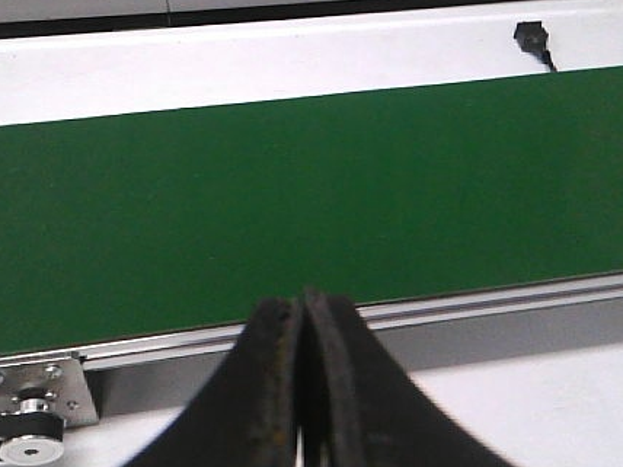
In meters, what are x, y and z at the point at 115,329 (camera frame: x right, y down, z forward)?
(-0.088, 0.043, 0.323)

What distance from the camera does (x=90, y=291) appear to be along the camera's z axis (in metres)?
0.33

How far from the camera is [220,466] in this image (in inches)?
2.74

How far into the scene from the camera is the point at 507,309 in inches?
13.99

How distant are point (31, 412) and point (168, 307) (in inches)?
2.92

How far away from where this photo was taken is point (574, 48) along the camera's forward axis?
0.58 m

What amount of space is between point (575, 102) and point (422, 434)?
1.282 ft

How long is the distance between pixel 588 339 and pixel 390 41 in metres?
0.28

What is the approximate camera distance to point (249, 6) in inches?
22.83

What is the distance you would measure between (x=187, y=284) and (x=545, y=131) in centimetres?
22.1

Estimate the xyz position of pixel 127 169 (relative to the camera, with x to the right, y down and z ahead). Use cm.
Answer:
(-9.9, -3.5, 38.2)

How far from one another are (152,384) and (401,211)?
0.16 metres

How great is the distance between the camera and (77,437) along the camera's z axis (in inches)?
14.36

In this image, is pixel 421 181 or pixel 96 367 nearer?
pixel 96 367

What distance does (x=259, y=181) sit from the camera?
0.38 meters

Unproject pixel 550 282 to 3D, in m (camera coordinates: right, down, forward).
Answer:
(0.114, 0.023, 0.347)

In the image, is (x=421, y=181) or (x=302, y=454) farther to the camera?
(x=421, y=181)

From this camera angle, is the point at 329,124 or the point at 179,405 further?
the point at 329,124

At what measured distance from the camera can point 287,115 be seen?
41.2 cm

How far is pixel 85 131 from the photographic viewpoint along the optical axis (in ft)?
1.31

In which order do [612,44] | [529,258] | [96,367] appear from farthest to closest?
[612,44] > [529,258] > [96,367]

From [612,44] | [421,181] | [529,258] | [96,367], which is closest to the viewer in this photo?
[96,367]

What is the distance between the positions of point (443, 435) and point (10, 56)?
1.807ft
